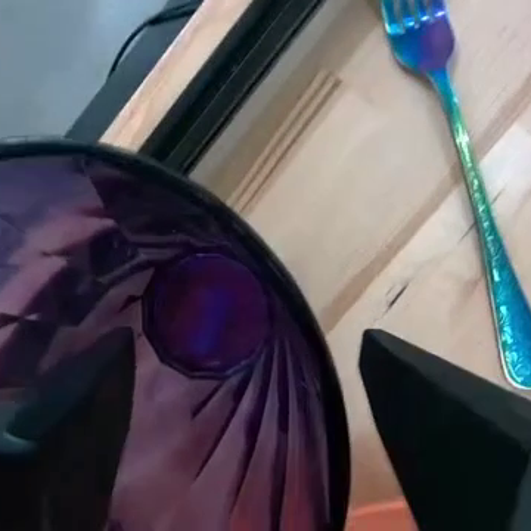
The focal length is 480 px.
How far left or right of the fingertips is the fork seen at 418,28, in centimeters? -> 7.2 centimeters right
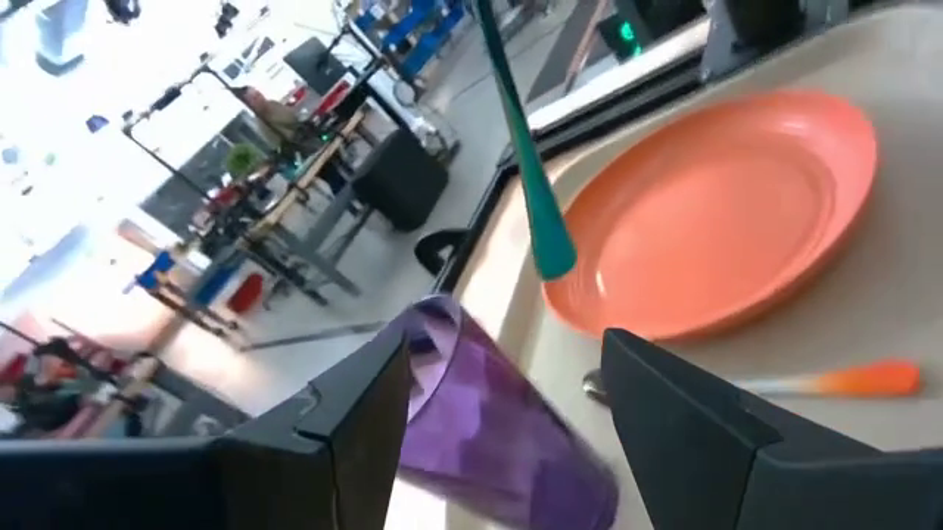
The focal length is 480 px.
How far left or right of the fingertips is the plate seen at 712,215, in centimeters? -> 17.6 centimeters right
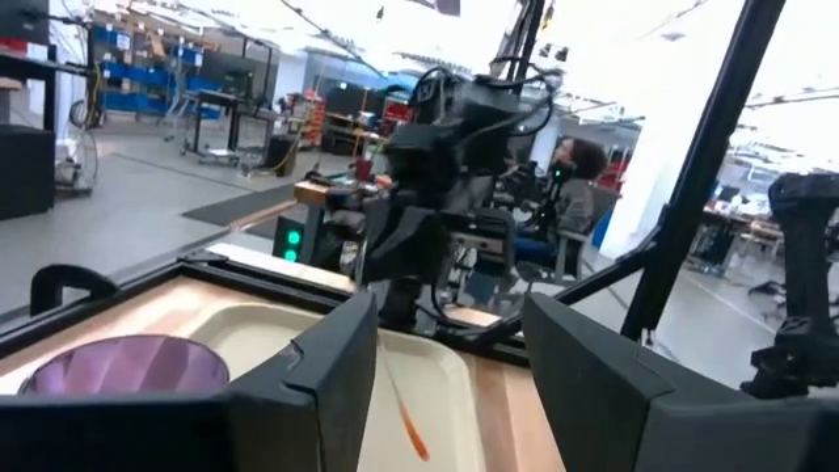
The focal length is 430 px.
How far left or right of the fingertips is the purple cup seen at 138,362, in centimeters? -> 17.7 centimeters left
